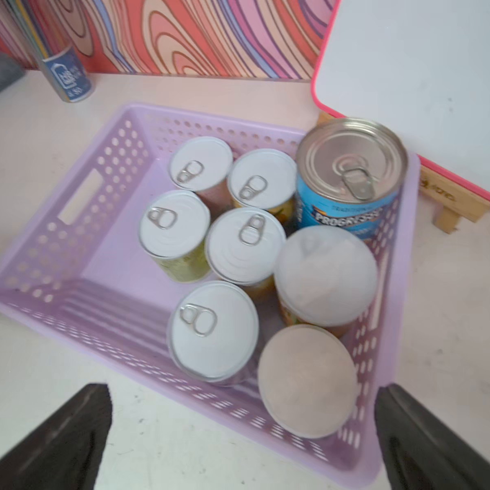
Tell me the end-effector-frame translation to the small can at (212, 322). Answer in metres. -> Left 0.030 m / down 0.070 m / forward 0.116 m.
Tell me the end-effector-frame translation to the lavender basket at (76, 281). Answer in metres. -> Left 0.204 m / down 0.095 m / forward 0.209 m.
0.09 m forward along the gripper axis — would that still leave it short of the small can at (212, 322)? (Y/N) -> Y.
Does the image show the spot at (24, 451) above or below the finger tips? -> Below.
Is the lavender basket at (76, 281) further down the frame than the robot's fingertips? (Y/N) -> N.
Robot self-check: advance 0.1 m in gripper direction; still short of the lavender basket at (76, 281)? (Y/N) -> Y.
